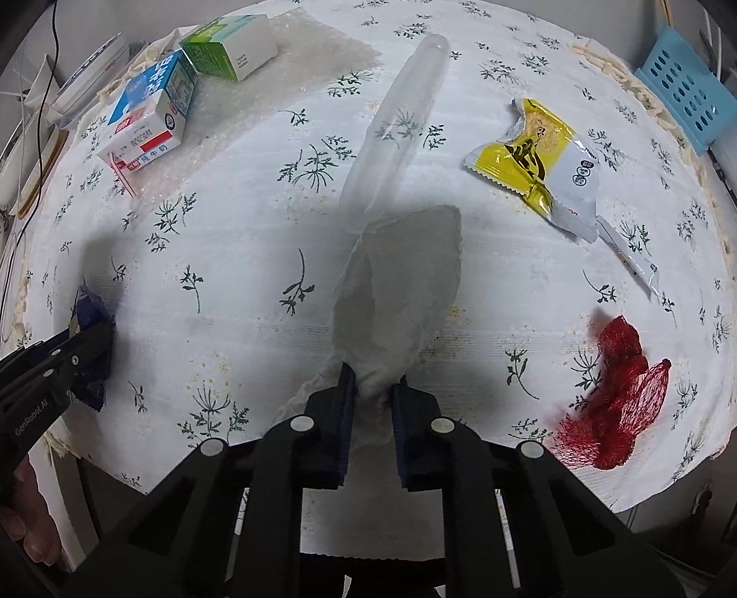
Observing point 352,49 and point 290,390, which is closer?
point 290,390

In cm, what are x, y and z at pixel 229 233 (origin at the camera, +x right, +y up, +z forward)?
(-7.8, 3.7, 14.8)

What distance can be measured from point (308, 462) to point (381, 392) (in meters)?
0.046

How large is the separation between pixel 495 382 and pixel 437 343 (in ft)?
0.113

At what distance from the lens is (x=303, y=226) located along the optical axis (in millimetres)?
145

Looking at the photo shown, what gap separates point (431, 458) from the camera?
6.9 cm

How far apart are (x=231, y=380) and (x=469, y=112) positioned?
0.716 ft

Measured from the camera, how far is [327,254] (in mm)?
141

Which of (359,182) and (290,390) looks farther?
(359,182)

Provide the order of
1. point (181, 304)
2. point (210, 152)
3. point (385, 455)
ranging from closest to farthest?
1. point (385, 455)
2. point (181, 304)
3. point (210, 152)

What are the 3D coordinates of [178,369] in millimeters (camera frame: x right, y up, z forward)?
(-106, -39, 134)

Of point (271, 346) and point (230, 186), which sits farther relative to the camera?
point (230, 186)

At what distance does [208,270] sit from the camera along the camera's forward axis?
0.473ft

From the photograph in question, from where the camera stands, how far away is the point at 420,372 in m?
0.128

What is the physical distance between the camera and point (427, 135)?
0.155 meters

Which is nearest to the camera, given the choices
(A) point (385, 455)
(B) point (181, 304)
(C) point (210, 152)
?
(A) point (385, 455)

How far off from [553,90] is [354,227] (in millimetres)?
225

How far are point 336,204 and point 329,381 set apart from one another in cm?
8.9

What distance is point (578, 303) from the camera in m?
0.130

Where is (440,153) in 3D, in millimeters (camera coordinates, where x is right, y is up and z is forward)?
(42, 85, 152)

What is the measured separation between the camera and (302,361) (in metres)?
0.131

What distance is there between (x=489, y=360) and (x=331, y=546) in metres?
0.126

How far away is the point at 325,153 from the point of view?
0.155 m
